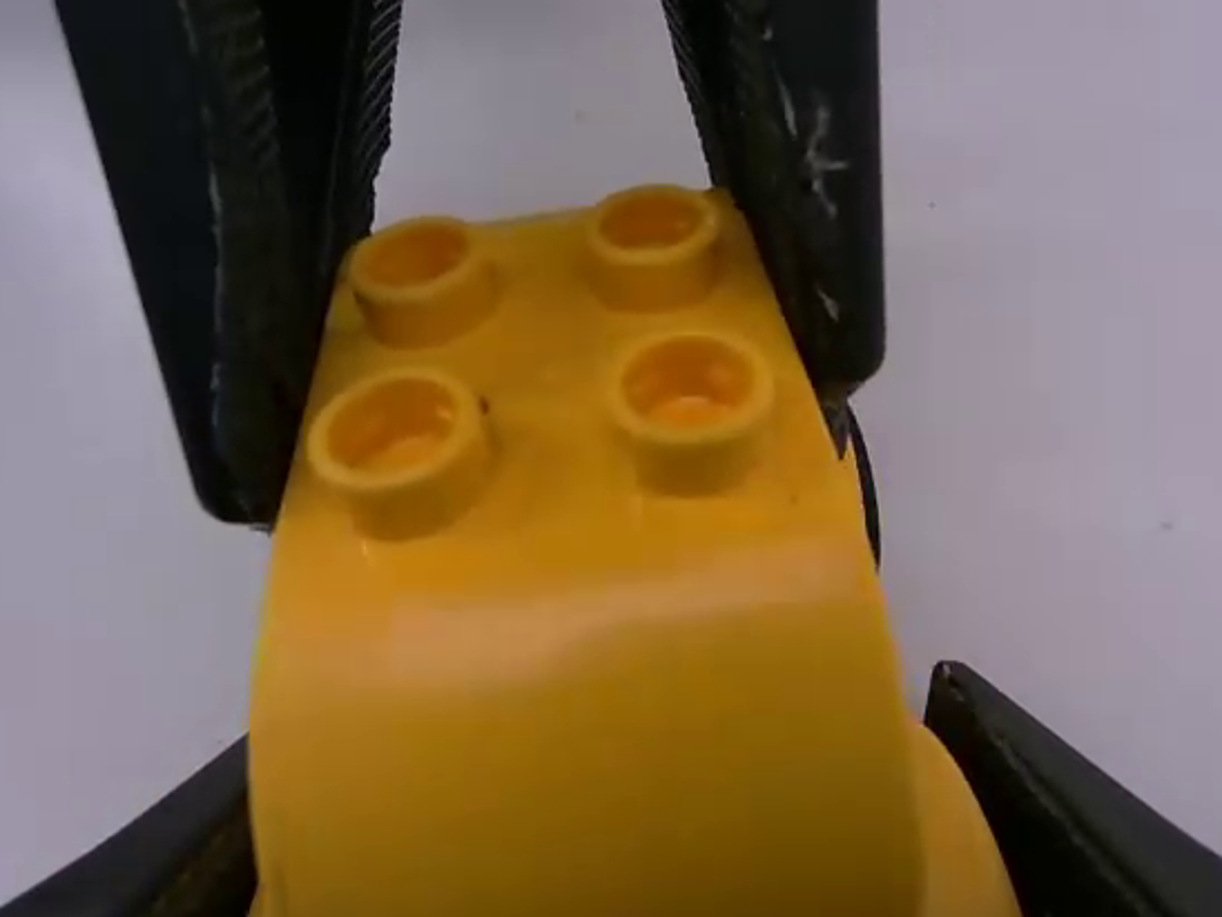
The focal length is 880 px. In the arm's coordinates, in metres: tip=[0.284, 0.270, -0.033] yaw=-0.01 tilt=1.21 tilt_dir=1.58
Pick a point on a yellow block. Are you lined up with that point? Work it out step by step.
Yellow block: at (574, 703)
Spot straight below the gripper: (651, 719)
Offset right in the picture: about -0.003 m
Offset up in the picture: about -0.020 m
Picture right, in the arm's axes = (cos(yaw), sin(yaw)) = (cos(-0.01), sin(-0.01)) = (1.000, -0.010)
Picture up, in the arm's axes = (-sin(yaw), cos(yaw)) = (0.010, 1.000)
Move = offset right * picture right + offset up * picture up = -0.003 * (1.000, -0.010) + (-0.020) * (0.010, 1.000) = (-0.003, -0.020) m
Target = tip + move = (0.284, 0.270) + (-0.003, -0.020) = (0.281, 0.250) m
Distance to move = sqrt((-0.003)^2 + (-0.020)^2) = 0.02022 m
Lined up (within 0.02 m)? 0.02022 >= 0.02, so no
